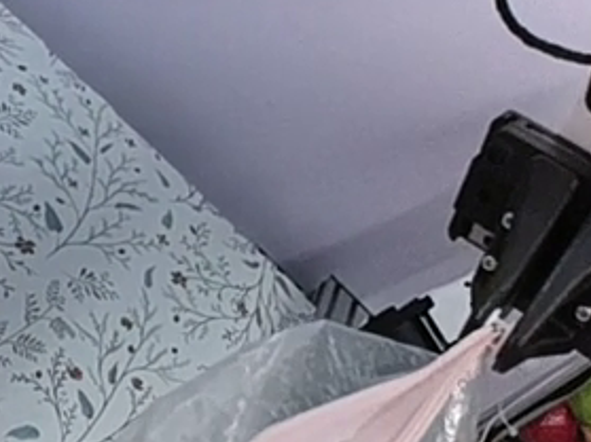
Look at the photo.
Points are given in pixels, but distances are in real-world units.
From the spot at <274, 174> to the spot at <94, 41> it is 26 centimeters.
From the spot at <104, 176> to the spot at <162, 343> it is 19 centimeters.
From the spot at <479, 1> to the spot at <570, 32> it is 10 centimeters.
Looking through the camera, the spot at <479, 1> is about 71 centimeters away.
